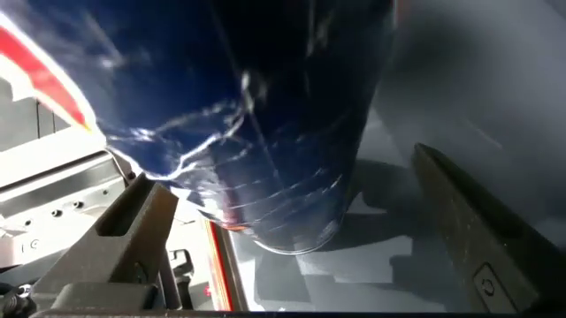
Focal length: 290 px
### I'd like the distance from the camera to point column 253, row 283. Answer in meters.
0.18

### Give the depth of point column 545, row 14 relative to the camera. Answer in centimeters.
22

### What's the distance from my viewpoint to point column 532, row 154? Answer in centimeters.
19

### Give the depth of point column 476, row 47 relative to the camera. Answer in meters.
0.23

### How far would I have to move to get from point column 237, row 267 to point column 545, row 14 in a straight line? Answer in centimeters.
29

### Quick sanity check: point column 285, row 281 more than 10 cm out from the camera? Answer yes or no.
yes

